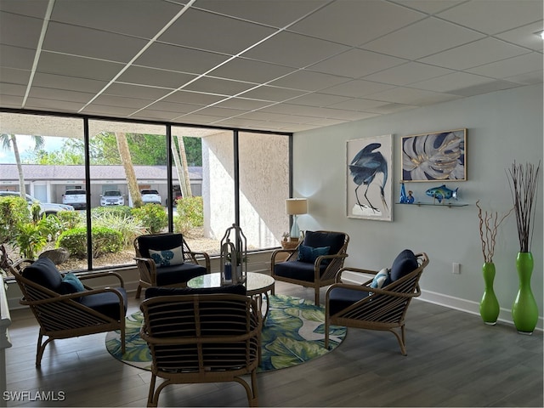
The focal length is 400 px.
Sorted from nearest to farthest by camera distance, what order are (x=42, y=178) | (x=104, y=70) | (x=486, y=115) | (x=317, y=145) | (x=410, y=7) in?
(x=410, y=7) → (x=104, y=70) → (x=486, y=115) → (x=42, y=178) → (x=317, y=145)

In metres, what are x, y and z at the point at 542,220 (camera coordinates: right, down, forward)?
(2.77, 0.17, 4.04)

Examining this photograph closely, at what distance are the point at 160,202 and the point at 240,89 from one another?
9.66 feet

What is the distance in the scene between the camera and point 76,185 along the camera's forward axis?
18.7 feet

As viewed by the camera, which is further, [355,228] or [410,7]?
[355,228]

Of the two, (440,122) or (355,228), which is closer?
(440,122)

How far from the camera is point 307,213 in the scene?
717 centimetres

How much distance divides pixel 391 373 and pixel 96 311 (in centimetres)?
252

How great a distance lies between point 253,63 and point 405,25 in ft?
4.08

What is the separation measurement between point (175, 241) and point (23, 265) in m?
1.97

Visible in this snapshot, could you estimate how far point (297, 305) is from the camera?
4969mm

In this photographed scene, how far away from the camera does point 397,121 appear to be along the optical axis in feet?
18.0

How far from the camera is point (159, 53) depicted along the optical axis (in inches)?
117

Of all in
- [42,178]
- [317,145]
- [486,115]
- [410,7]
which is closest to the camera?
[410,7]

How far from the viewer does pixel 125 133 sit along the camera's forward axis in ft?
20.0

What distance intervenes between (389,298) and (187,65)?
266cm

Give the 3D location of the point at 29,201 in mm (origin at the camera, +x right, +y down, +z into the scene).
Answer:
(-3305, -41, 5379)

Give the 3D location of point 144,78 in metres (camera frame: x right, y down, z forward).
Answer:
(-1.18, -1.16, 3.66)

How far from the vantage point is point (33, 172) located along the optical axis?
17.6ft

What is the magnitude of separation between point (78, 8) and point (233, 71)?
4.79 feet

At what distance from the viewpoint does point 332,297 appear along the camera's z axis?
3719mm

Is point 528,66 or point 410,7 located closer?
point 410,7

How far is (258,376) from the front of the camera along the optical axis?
123 inches
